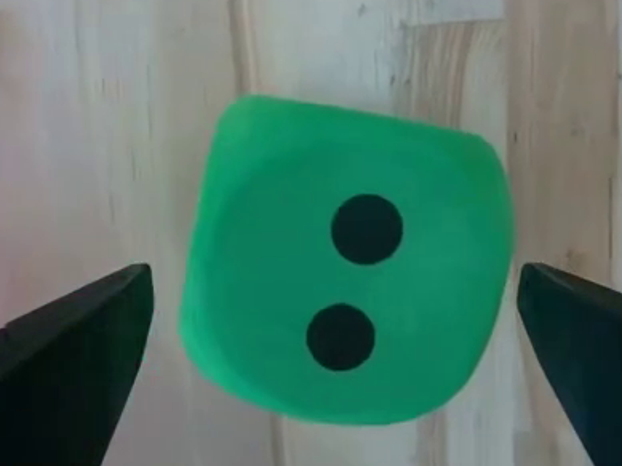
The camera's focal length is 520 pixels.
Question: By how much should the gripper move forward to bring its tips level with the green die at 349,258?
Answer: around 0.5 inches

